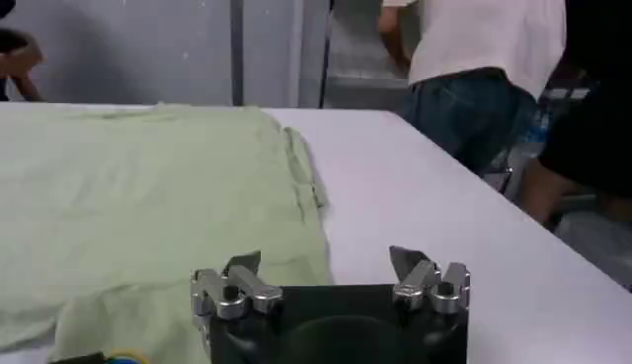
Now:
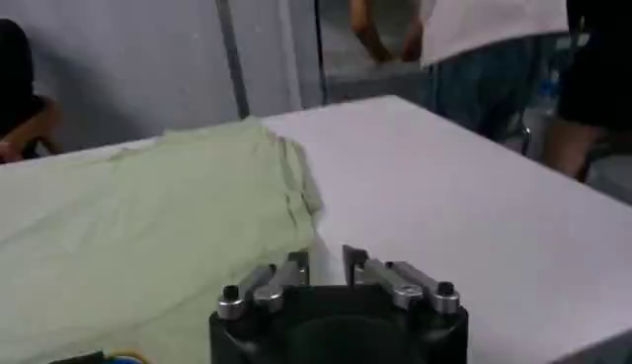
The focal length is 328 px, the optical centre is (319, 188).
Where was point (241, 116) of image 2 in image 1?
[235, 102]
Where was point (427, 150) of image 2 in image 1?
[418, 176]
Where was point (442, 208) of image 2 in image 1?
[426, 239]
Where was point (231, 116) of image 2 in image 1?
[226, 100]
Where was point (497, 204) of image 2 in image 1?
[479, 244]
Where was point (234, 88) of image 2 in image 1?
[233, 71]
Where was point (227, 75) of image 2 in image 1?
[229, 57]
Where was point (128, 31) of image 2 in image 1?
out of view
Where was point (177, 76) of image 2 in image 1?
[176, 48]
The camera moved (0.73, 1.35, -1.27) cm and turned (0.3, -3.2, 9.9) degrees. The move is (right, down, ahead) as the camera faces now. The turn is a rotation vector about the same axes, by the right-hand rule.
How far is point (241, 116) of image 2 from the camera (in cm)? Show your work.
Match in image 1: (235, 102)
Lens distortion: small
With the camera's turn undone = (235, 102) rotated by (-0.3, 3.2, -9.9) degrees = (241, 119)
Disparity in y = 119 − 116 = 3 px, too small to triangulate
Depth ≈ 190.6 cm
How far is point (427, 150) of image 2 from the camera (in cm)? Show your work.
Match in image 1: (418, 176)
Lens distortion: small
With the camera's turn undone = (418, 176) rotated by (-0.3, 3.2, -9.9) degrees = (435, 159)
Disparity in y = 159 − 150 = 9 px, too small to triangulate
Depth ≈ 48.2 cm
